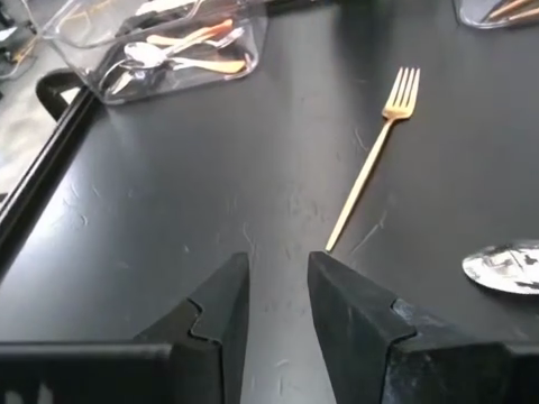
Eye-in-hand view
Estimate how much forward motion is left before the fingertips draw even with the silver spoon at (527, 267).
about 7.7 cm

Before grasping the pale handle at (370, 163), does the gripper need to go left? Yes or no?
no

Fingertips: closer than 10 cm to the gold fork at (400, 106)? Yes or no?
no

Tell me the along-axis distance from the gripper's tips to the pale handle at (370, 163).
about 18.0 cm

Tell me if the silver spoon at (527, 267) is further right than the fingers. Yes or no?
yes

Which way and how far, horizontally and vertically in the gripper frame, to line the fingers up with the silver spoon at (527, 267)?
right by 14.3 cm; down by 4.3 cm

